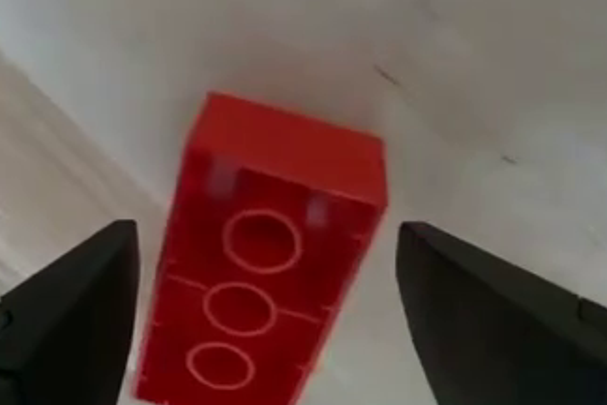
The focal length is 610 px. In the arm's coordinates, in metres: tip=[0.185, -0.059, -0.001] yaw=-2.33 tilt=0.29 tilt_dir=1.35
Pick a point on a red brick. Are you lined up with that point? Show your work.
Red brick: at (259, 267)
Spot straight below the gripper: (275, 248)
Gap right in the image ≈ -0.001 m
Gap up in the image ≈ 0.008 m, after correcting for the viewing angle (in raw pixels, the point is below the landing spot)
Image right, in the arm's axes = (cos(yaw), sin(yaw)) = (cos(-2.33), sin(-2.33)) = (-0.688, -0.725)
Image up, in the arm's axes = (-sin(yaw), cos(yaw)) = (0.725, -0.688)
Move = gap right × image right + gap up × image up = -0.001 × (-0.688, -0.725) + 0.008 × (0.725, -0.688) = (0.006, -0.005) m
Goal = tip + move = (0.185, -0.059) + (0.006, -0.005) = (0.191, -0.064) m
Distance to move = √(0.006² + (-0.005)²) = 0.008 m
Lined up (within 0.02 m)? 0.008 < 0.02, so yes
